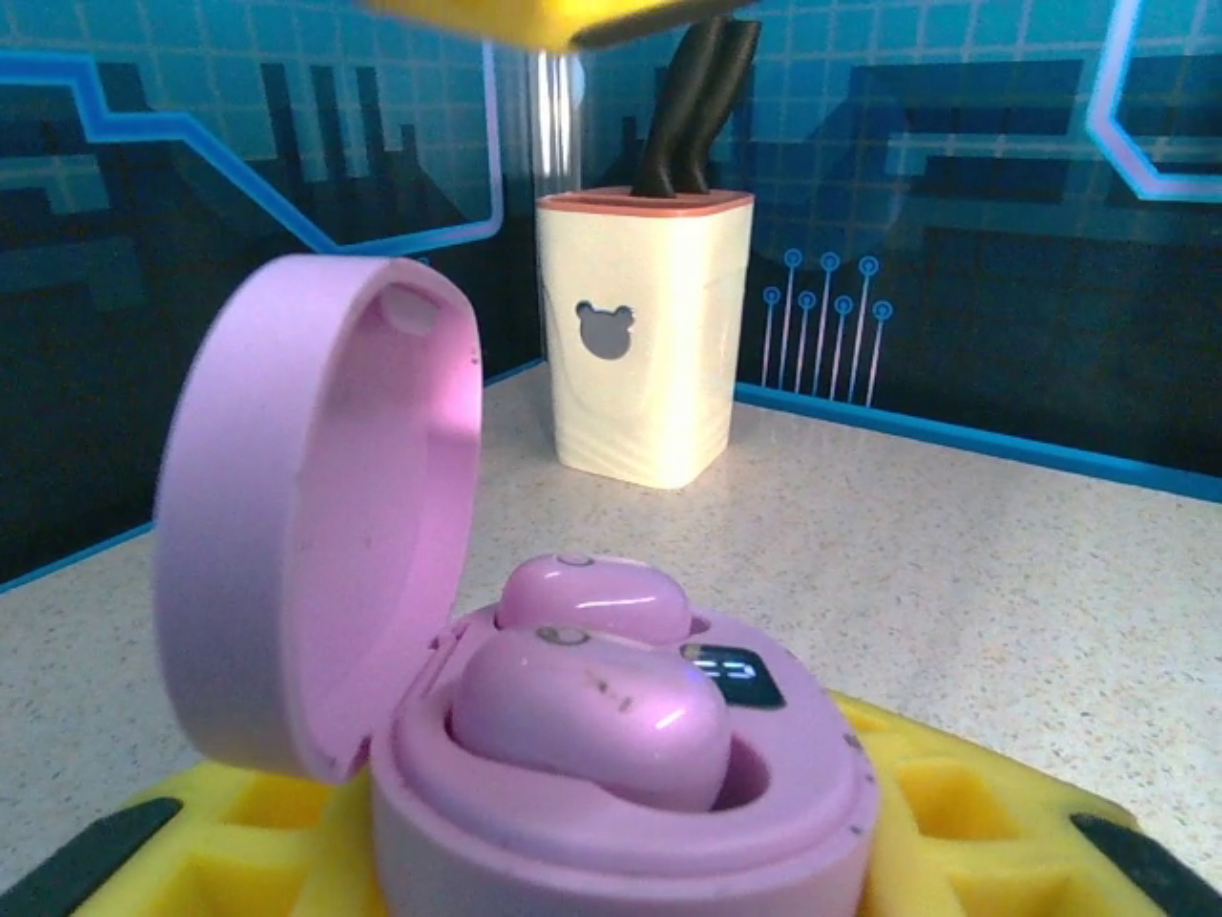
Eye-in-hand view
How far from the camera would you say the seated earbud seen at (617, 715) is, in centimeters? Roughly 6 centimeters.
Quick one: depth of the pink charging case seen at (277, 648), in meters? About 0.04 meters from the camera.
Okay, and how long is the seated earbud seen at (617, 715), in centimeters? around 2 centimeters
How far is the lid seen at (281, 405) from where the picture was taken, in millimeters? It's roughly 44 millimeters from the lens.
